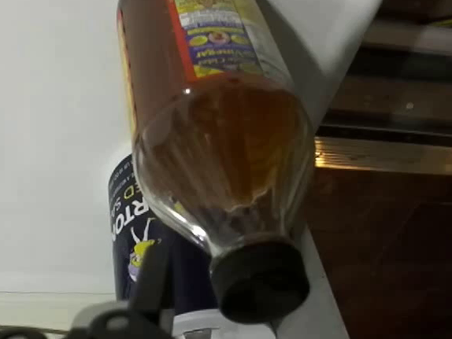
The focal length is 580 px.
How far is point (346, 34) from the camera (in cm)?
33.9
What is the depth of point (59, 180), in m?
0.382
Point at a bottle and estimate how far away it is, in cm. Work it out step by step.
Location: (220, 123)
Edges: (132, 146), (311, 125)
Apparent size = sqrt((311 - 132)^2 + (146 - 125)^2) = 180 px
Real size ≈ 6.6 cm
Distance from the camera = focal length * real size / apparent size = 580 * 6.6 / 180 = 21.3 cm
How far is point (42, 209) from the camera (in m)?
0.398
